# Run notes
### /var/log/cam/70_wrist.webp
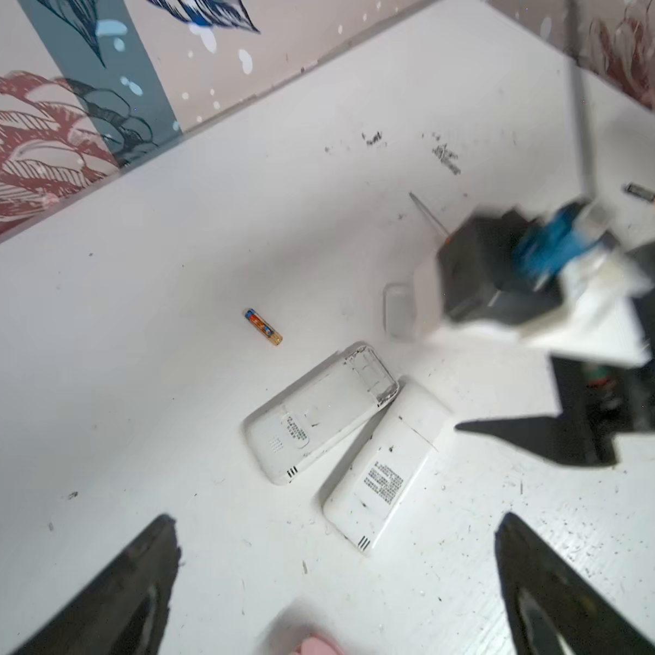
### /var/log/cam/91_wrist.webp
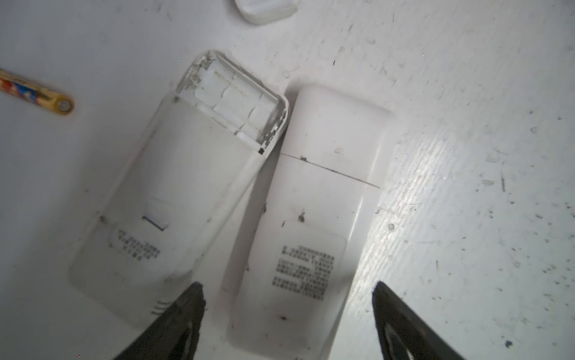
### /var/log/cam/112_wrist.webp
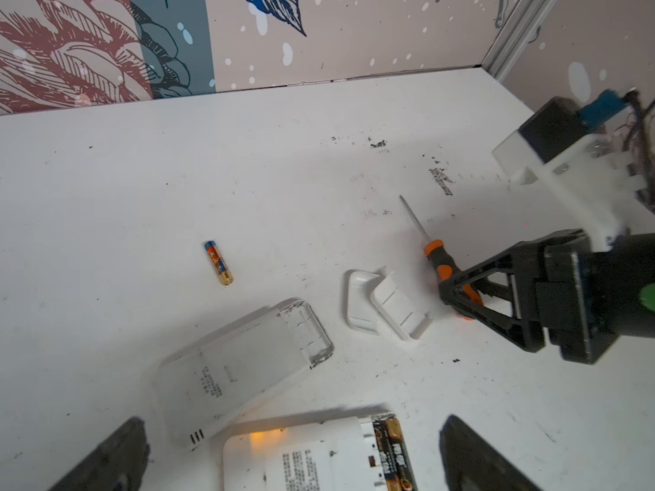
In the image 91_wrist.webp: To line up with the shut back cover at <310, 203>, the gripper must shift right.
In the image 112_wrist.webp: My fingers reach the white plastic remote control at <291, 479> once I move 0 cm to the right, 11 cm down and 5 cm forward.
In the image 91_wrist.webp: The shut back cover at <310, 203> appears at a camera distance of 10 cm.
